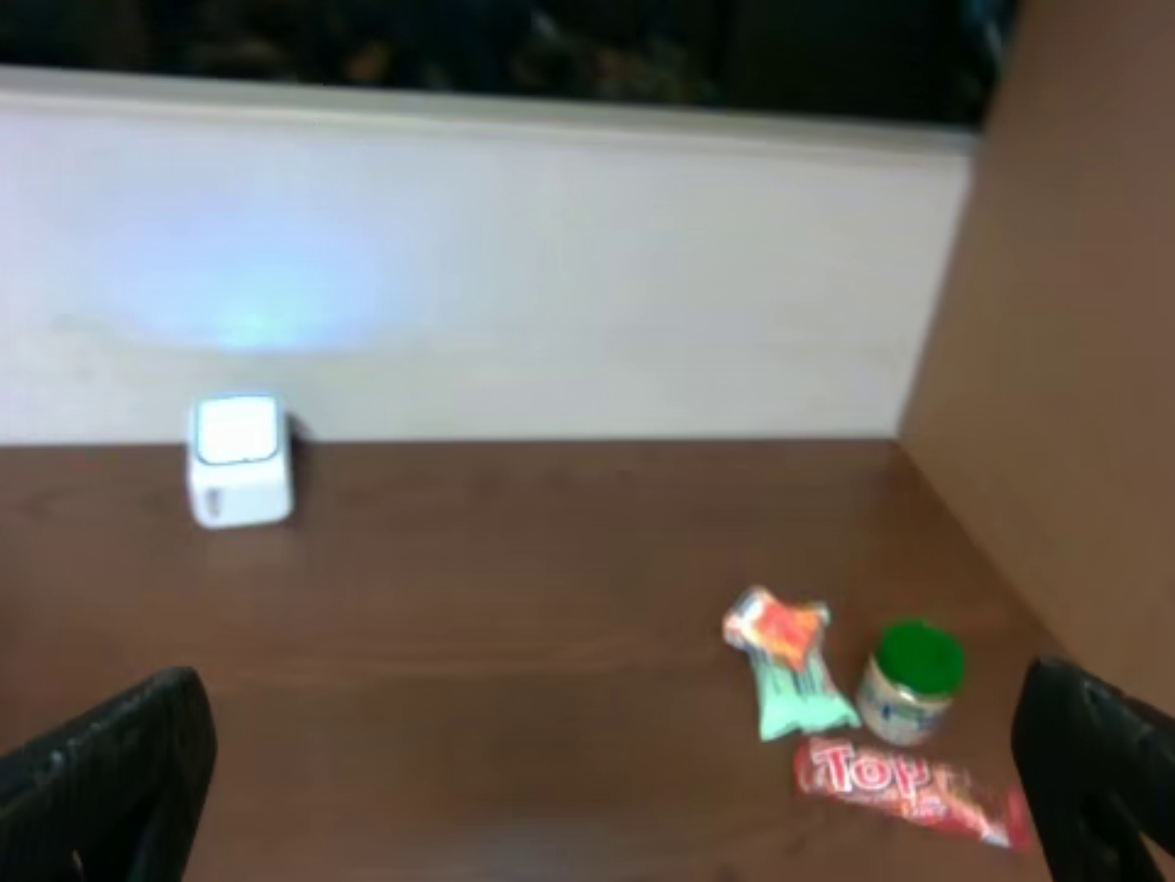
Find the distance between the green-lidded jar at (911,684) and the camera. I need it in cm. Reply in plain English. The camera is separated from the green-lidded jar at (911,684) by 62.3 cm.
